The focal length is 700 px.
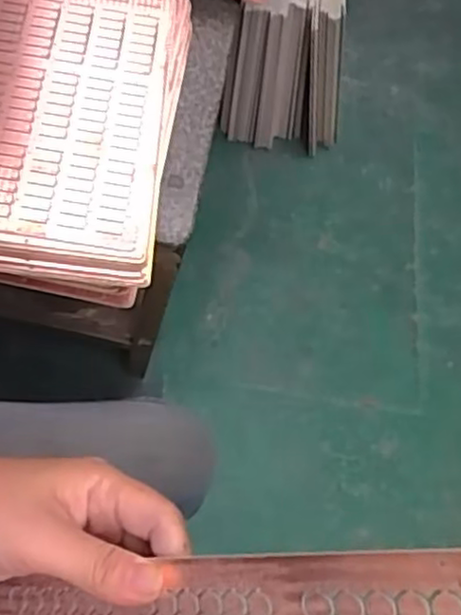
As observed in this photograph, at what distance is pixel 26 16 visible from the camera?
58.8 cm

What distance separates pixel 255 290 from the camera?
118.5 cm

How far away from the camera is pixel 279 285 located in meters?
1.201

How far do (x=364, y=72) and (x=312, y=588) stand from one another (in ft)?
4.282

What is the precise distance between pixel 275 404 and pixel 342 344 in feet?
0.511

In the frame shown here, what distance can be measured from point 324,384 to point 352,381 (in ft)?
0.157

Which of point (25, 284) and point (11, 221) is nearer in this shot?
point (11, 221)

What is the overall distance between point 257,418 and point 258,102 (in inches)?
20.96

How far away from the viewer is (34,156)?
544 mm

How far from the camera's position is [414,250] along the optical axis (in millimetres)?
1279

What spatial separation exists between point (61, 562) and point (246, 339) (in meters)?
0.869

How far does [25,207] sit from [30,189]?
17mm

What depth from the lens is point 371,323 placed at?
1219 millimetres

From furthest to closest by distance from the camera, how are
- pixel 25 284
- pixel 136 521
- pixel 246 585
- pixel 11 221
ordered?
1. pixel 25 284
2. pixel 11 221
3. pixel 136 521
4. pixel 246 585

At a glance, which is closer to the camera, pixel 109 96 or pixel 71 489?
pixel 71 489

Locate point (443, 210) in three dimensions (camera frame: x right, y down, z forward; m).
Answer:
(0.388, -0.183, 1.326)

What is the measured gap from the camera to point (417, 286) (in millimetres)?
1260

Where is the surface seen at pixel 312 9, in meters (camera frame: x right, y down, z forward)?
(0.122, -0.445, 1.025)

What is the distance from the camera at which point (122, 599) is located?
0.953ft

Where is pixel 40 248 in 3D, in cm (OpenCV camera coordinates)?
(-14.7, -4.6, 52.5)

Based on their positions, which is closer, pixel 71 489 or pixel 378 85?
pixel 71 489

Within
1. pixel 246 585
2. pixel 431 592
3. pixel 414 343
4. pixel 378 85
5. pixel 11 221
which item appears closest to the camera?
pixel 431 592

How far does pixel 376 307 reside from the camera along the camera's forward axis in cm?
123.1
